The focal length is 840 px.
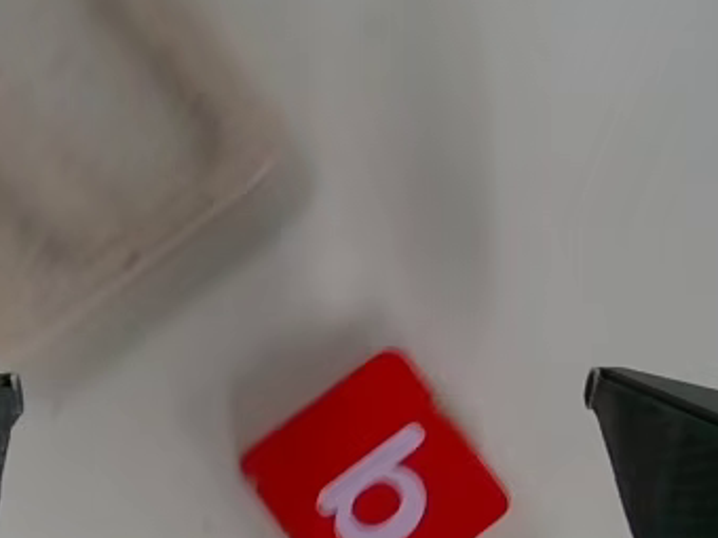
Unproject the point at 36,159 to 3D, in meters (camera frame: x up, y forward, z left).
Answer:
(0.019, 0.138, 0.055)

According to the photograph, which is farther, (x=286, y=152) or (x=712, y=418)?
(x=286, y=152)

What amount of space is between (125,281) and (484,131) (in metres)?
0.07

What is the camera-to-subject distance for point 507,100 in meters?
0.16

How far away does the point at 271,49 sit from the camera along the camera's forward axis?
15.3 cm

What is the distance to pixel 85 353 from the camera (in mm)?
135

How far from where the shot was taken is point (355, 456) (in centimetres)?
13.2

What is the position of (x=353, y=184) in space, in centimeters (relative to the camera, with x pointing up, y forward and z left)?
(1.5, 15.3, 0.1)

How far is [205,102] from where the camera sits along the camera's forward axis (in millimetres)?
148

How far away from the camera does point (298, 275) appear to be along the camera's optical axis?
0.15m

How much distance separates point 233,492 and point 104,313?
0.04 meters

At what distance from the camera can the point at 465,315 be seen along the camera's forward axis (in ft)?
0.49

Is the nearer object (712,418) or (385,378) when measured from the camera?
(712,418)

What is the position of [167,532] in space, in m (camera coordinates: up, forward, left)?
(-0.043, 0.130, 0.031)

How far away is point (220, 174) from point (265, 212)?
0.01m

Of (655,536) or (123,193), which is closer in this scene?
(655,536)

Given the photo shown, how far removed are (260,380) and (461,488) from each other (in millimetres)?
37

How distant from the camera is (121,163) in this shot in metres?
0.14

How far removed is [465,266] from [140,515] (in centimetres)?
7.1

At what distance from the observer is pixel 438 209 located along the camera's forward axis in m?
0.15

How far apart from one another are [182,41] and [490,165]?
60 mm
